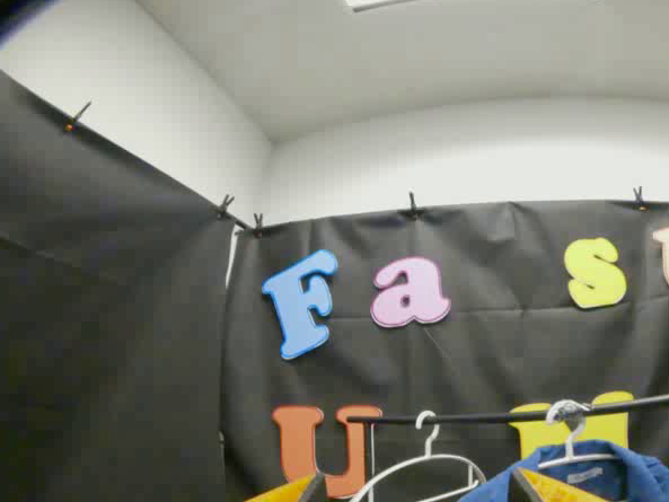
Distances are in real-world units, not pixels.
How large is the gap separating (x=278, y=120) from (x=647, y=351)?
9.441 ft

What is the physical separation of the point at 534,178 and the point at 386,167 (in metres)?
0.908

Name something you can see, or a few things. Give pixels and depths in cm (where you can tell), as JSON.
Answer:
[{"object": "black rail", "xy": [661, 398], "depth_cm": 25.1}, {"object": "black cloth wall", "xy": [63, 357]}, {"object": "white hanger", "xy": [569, 451]}]

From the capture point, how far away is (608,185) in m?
1.456

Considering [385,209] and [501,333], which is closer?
[501,333]

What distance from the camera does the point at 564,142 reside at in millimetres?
1766

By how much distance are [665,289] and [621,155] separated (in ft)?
4.393

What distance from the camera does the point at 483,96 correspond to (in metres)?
2.260

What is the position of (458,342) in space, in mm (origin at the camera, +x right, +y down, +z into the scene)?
(316, 264, 859)

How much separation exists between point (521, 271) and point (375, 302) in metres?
0.427

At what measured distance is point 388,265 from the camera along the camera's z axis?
1062 mm

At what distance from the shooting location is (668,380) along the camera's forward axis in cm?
55.4

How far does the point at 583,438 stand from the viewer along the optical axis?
1.907 feet

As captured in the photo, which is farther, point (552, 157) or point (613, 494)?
point (552, 157)

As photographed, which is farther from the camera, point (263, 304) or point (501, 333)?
point (263, 304)

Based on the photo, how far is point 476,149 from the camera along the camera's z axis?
2.030m

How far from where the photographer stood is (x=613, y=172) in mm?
1485

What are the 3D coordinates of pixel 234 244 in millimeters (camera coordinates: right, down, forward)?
(-380, -41, 1334)
